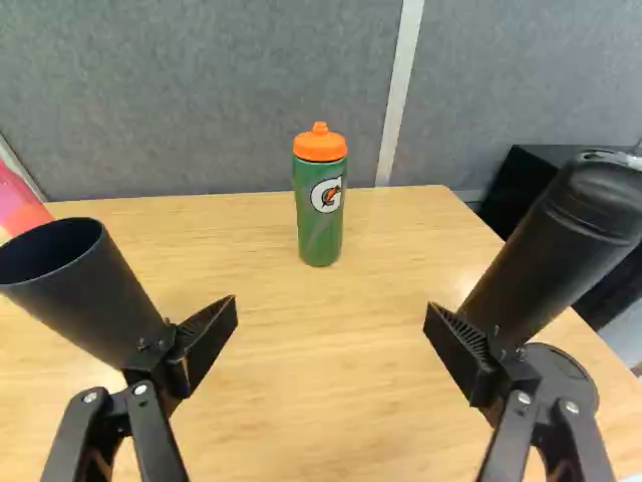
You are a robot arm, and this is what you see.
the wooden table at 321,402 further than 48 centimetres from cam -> Nope
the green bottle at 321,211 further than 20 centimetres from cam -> Yep
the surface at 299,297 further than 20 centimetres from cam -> Yep
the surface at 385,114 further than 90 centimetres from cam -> Nope
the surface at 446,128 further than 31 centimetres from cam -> Yep
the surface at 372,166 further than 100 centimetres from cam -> Nope
